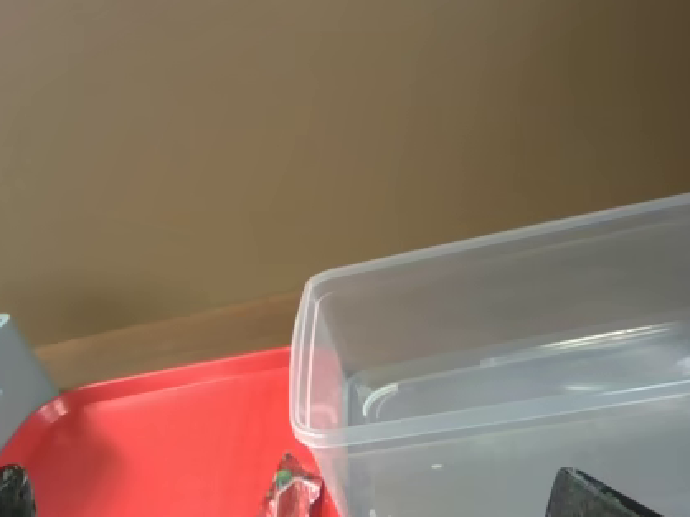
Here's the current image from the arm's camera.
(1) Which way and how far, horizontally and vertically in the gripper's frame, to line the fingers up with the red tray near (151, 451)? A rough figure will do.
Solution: 0.11 meters to the left, then 0.22 meters down
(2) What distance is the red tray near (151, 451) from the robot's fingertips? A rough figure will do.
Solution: 0.36 meters
